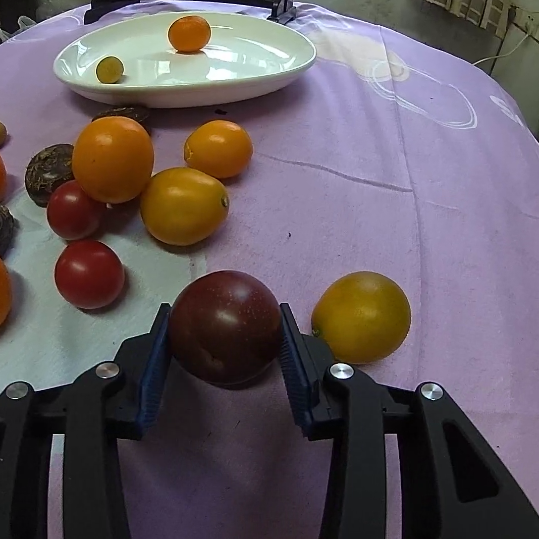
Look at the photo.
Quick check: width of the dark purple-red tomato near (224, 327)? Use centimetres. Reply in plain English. The true width of the dark purple-red tomato near (224, 327) is 4.0 cm.
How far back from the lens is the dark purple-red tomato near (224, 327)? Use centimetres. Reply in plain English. The distance between the lens and the dark purple-red tomato near (224, 327) is 9.5 cm.
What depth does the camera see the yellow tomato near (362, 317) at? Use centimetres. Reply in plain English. In this image, the depth of the yellow tomato near (362, 317) is roughly 10.1 cm.
